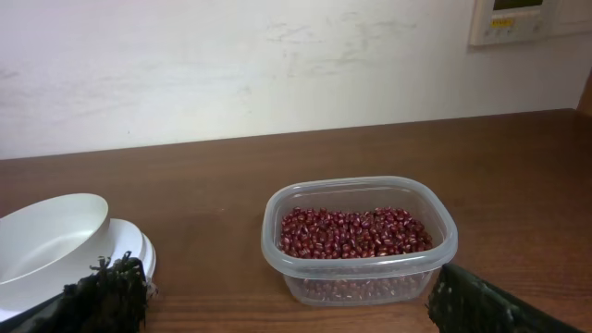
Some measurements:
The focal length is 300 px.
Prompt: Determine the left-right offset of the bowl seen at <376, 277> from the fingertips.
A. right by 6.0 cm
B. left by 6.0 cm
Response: A. right by 6.0 cm

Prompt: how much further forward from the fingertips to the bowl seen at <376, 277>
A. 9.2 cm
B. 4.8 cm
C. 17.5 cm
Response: A. 9.2 cm

